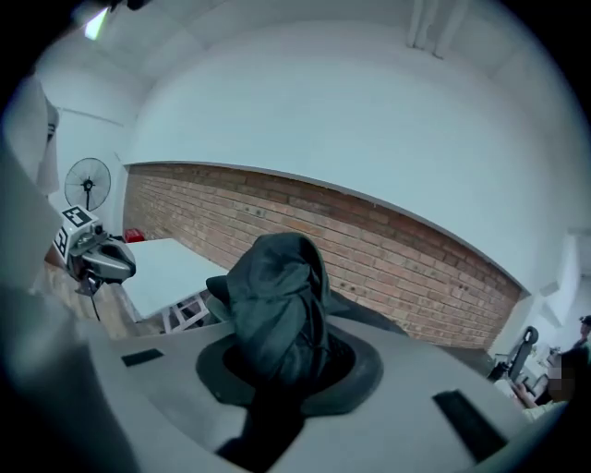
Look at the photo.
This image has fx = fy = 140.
In this picture, how far from the camera is the spot at pixel (318, 195) in inches? Tell me briefly.
Roughly 27.9 in from the viewpoint.
Tell me the distance between the camera and the spot at pixel (251, 132). I need it in inches. Tell me briefly.
25.0 in from the camera.
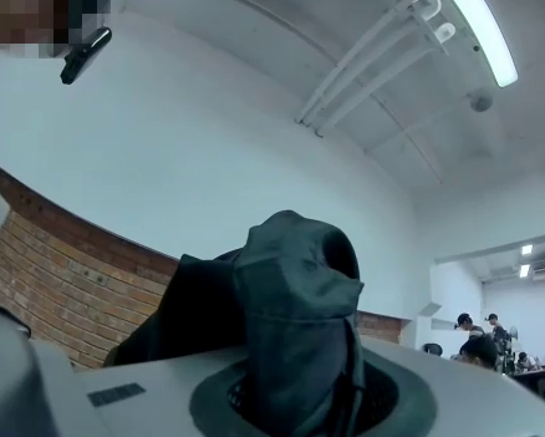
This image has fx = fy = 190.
In this picture, how far from the camera is the spot at pixel (346, 230) in inches? Tell me briefly.
Roughly 54.1 in from the viewpoint.
Tell me the distance between the camera and the spot at pixel (234, 101). I need it in inches. Tell me briefly.
50.4 in from the camera.
